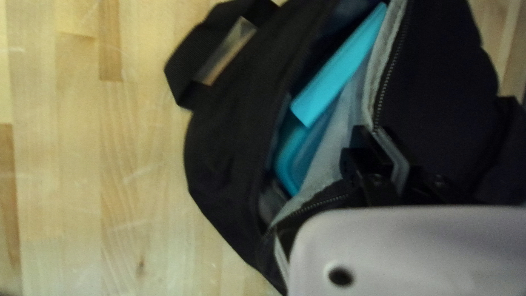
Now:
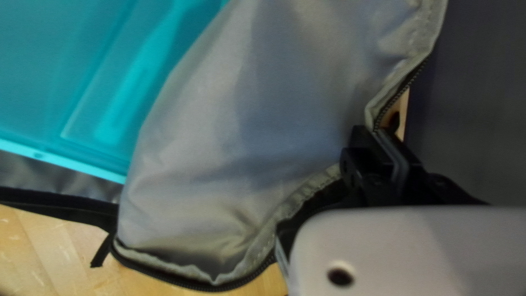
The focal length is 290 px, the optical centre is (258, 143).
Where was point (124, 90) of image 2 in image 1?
hidden
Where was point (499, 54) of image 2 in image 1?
out of view
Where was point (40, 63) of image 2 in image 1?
hidden
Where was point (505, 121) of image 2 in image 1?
out of view
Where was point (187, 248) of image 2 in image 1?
out of view
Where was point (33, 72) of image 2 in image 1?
hidden
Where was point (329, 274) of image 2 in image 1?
on the gripper
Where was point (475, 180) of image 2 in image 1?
out of view
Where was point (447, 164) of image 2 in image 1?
out of view
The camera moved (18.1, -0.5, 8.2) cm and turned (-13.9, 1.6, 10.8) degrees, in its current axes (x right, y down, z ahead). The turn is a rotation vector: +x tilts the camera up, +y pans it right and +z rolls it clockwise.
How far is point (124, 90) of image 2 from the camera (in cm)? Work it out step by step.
In image 1: hidden, so can't triangulate
Depth by eye ≈ 17.8 cm
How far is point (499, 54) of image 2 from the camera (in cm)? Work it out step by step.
In image 1: out of view, so can't triangulate
Depth by eye ≈ 39.1 cm
